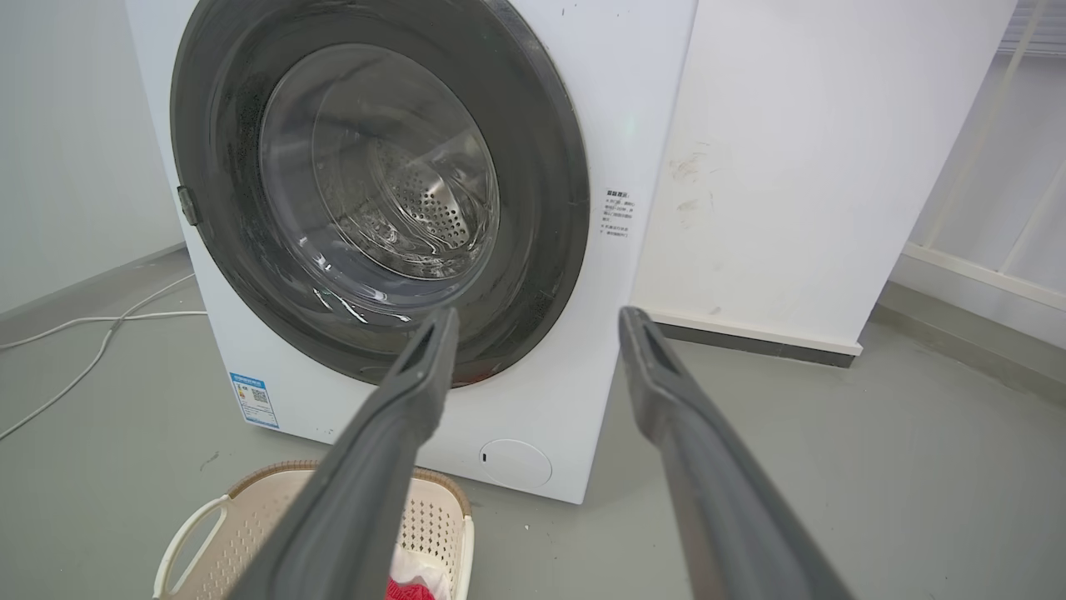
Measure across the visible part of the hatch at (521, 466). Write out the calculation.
Physical size ≈ 11.3 cm
Endpoints: (479, 454), (550, 475)
Size in the image = √((550 - 479)² + (475 - 454)²) = 74 px
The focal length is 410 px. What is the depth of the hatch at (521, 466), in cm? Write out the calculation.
Distance = focal length × physical size / size in the image = 410 × 11.3 / 74 = 62.6 cm
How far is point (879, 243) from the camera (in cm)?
91.1
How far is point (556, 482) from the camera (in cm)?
63.0
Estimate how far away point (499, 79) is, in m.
0.359
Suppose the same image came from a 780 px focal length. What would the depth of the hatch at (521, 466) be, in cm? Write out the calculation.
Distance = focal length × physical size / size in the image = 780 × 11.3 / 74 = 119.1 cm
